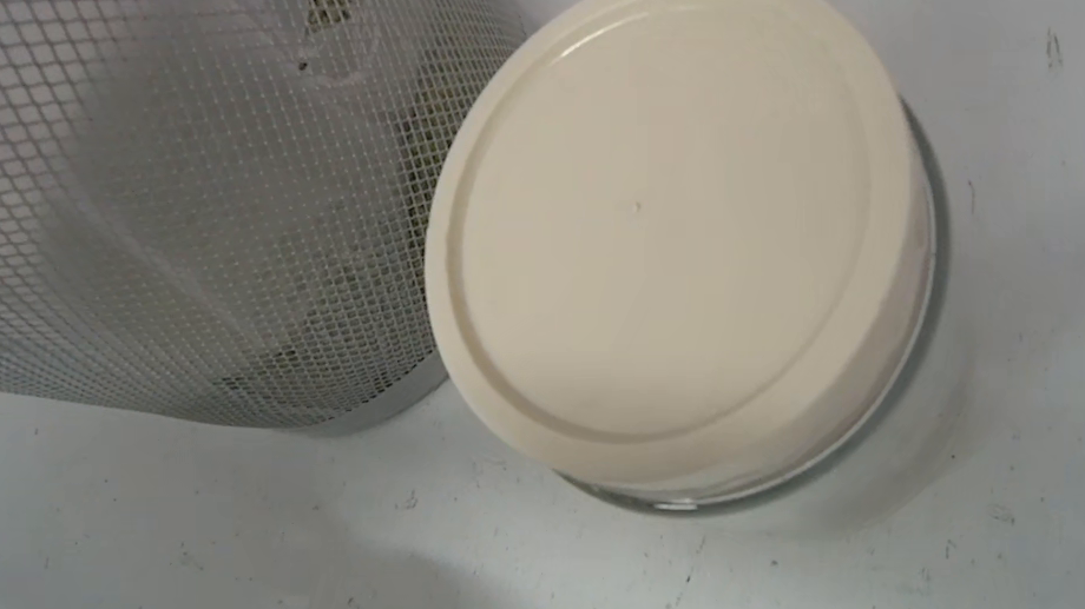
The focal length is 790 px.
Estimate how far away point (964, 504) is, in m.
0.18
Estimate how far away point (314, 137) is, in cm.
19.6
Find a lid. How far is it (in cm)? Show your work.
Pixel: (677, 255)
Edge pixels: (428, 302), (920, 168)
Size in pixels = √((920 - 428)² + (302 - 168)²) = 510 px
True size ≈ 7.7 cm
Depth = focal length · true size / size in pixels = 790 · 7.7 / 510 = 11.9 cm
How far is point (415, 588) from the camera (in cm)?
25.1
